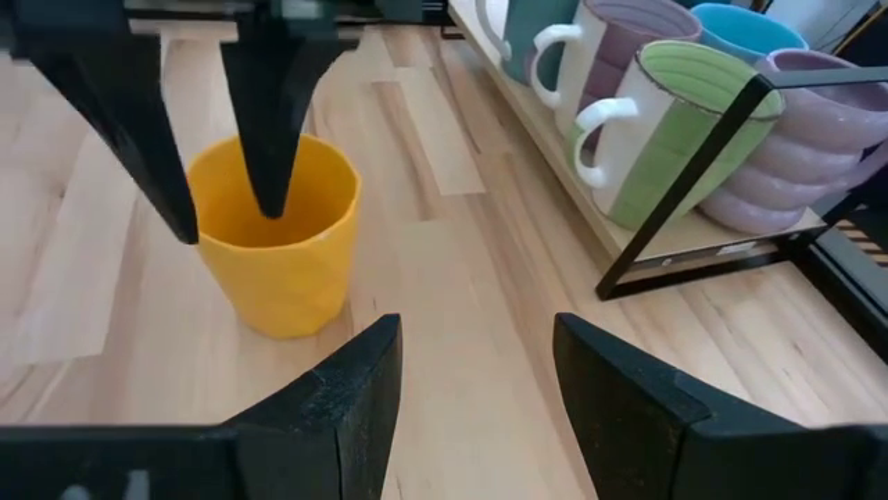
Which way, right or left in the camera's view, would the yellow mug @ (279, 259) move if kicked on the side turned toward the green mug @ (686, 75)?
A: right
B: left
Answer: B
Scrolling through this picture from its upper end, which of the yellow mug @ (279, 259) or the green mug @ (686, 75) do you come across first?
A: the yellow mug
B: the green mug
Answer: B
Seen from the camera, would moving rightward make the gripper's sideways miss of the green mug @ (686, 75) worse?
A: no
B: yes
Answer: A
